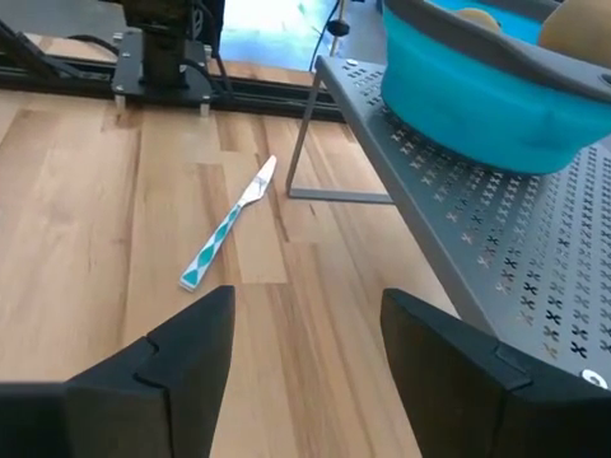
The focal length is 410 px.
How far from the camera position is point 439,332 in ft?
0.258

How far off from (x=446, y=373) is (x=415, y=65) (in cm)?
21.1

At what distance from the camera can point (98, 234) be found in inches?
13.76

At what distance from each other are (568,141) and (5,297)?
0.382m

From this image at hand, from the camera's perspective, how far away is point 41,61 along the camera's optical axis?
1.552ft

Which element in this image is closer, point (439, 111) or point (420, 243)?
point (420, 243)

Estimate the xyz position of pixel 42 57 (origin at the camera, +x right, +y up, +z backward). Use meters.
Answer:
(-0.316, 0.206, -0.473)

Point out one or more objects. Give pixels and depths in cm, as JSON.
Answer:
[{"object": "bowl", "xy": [499, 103], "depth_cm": 22.2}, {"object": "blue-handled knife", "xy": [220, 234], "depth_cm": 37.9}, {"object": "oval fruit", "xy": [593, 31], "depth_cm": 27.4}]

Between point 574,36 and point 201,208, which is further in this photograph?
point 201,208

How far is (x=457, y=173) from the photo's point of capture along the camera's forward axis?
0.862 ft

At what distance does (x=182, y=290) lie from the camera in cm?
33.0

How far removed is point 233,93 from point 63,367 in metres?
0.430

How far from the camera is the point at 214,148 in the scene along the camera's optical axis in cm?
49.4

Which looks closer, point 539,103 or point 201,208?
point 539,103

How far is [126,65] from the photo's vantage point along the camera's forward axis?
54.1 centimetres

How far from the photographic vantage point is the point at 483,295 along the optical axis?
0.183 metres

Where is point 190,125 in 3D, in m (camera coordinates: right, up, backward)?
(-0.148, 0.133, -0.519)

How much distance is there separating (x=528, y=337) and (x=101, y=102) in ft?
1.729
